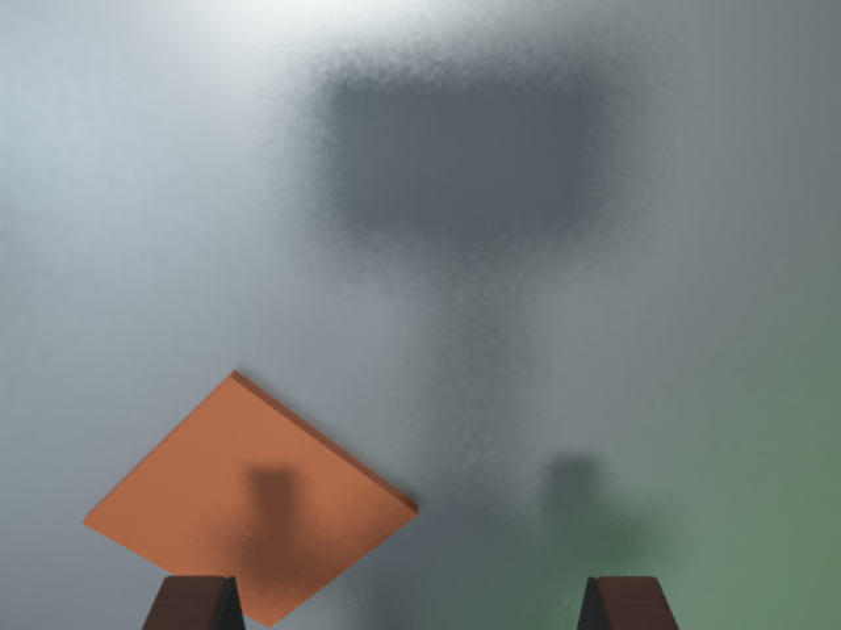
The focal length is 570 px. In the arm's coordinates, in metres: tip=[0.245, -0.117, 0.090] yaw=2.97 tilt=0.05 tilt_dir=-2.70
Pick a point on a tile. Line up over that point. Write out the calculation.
Tile: at (251, 502)
Going straight down, the gripper lands at: (405, 438)
Error right in the picture ≈ -0.044 m
Error up in the picture ≈ -0.018 m
Picture right, in the arm's axes = (cos(yaw), sin(yaw)) = (cos(2.97), sin(2.97)) = (-0.985, 0.171)
Picture up, in the arm's axes = (-sin(yaw), cos(yaw)) = (-0.171, -0.985)
Move = error right * picture right + error up * picture up = -0.044 * (-0.985, 0.171) + (-0.018) * (-0.171, -0.985) = (0.046, 0.010) m
New position = tip + move = (0.245, -0.117) + (0.046, 0.010) = (0.291, -0.107) m
Length of the move = sqrt(0.046^2 + 0.010^2) = 0.047 m
Lined up before the move (within 0.02 m)? 0.047 >= 0.02, so no
